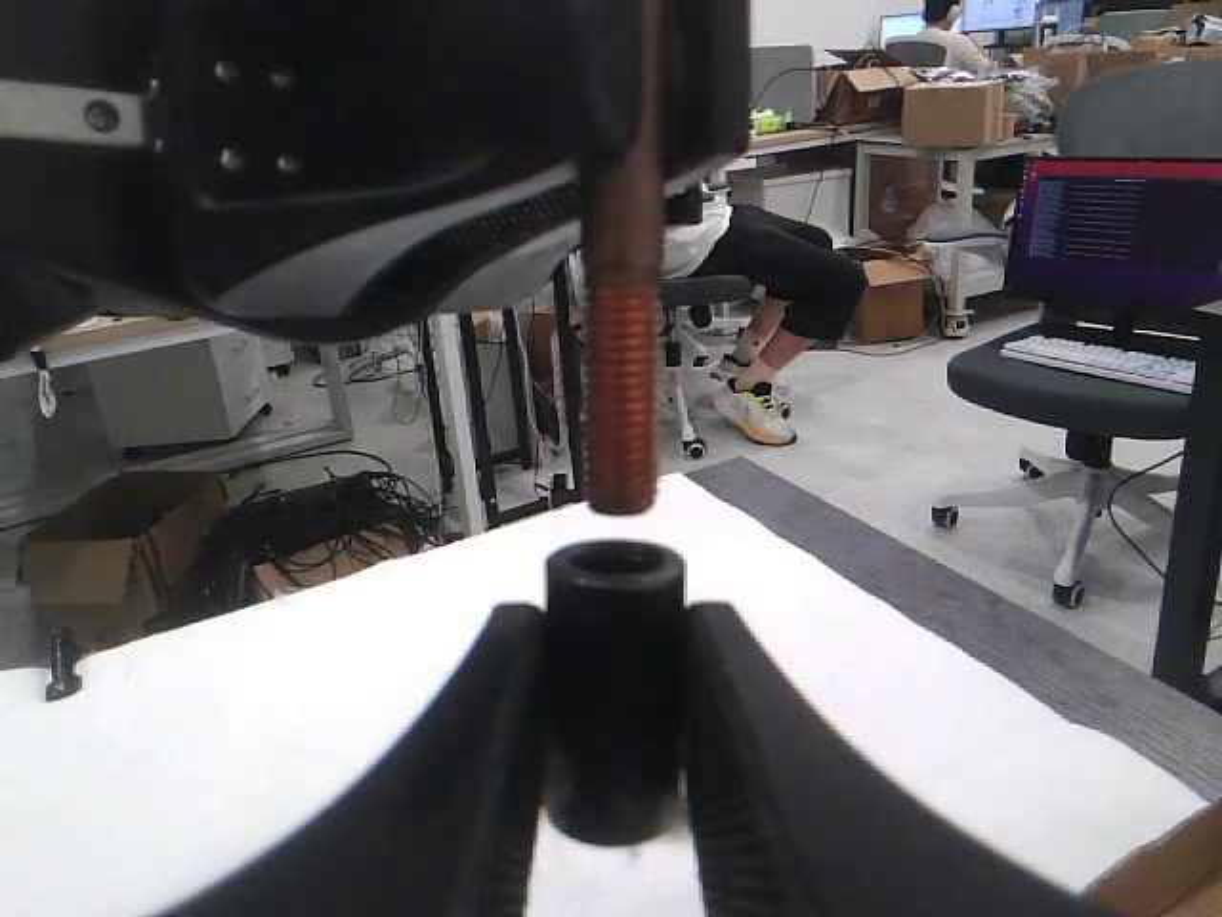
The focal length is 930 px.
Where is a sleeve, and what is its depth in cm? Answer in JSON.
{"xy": [615, 705], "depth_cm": 10.7}
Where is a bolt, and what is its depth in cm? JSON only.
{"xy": [623, 346], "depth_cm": 10.2}
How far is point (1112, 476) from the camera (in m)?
1.969
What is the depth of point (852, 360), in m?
3.294
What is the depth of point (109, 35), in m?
0.129
